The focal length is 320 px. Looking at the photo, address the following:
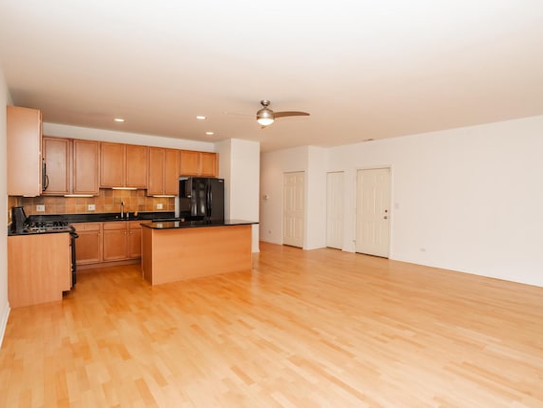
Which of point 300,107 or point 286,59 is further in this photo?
point 300,107

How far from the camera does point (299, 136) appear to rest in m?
6.61

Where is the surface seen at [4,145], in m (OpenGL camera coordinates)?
(-2.66, 0.58, -3.25)

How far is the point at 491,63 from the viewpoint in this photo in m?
2.92

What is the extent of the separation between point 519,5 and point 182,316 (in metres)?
3.94

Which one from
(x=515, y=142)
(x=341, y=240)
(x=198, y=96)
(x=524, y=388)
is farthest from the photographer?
(x=341, y=240)

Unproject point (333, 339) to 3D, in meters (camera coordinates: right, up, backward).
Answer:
(0.58, -1.27, -2.96)

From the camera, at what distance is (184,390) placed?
2202 millimetres

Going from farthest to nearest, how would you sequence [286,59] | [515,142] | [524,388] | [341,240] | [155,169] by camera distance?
[341,240] → [155,169] → [515,142] → [286,59] → [524,388]

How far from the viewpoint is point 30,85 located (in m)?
3.81

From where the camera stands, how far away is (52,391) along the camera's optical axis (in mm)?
2193

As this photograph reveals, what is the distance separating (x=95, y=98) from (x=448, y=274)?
6.11 m

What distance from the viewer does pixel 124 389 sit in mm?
2208

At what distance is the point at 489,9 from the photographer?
2093 millimetres

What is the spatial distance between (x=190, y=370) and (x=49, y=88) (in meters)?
3.65

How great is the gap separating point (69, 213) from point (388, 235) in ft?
20.9

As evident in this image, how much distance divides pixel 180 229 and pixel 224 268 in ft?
3.47

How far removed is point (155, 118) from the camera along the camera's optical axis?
5.30 meters

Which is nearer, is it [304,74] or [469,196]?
[304,74]

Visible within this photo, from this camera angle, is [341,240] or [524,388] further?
[341,240]

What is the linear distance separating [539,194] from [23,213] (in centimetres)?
770

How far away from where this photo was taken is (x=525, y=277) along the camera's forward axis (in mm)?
4911

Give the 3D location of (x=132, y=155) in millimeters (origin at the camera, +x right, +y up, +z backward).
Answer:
(-2720, 953, -6297)
